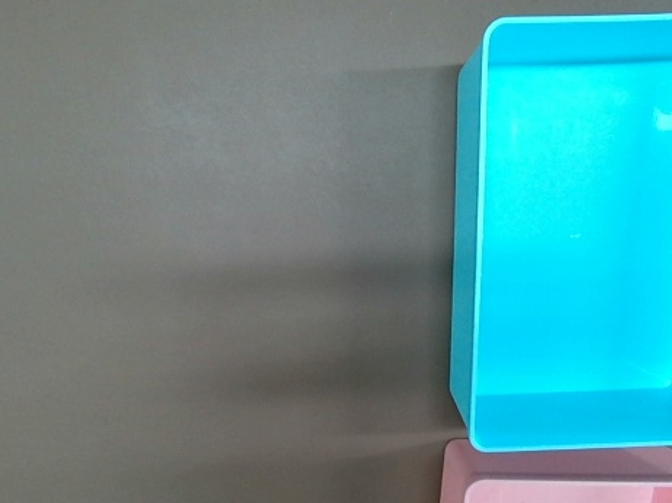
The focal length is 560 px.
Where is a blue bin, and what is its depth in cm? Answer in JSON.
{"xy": [608, 302], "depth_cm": 52.7}
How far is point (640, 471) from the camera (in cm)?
46.6
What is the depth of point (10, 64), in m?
0.476
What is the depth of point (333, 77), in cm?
48.1
